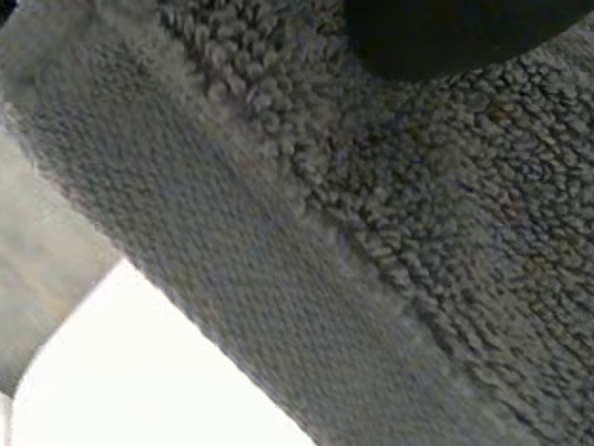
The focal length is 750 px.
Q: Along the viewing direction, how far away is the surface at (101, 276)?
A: 676 mm
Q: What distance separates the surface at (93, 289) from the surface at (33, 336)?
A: 67 mm
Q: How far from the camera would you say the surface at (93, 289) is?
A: 675 mm
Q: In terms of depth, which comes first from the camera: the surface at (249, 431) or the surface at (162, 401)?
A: the surface at (249, 431)
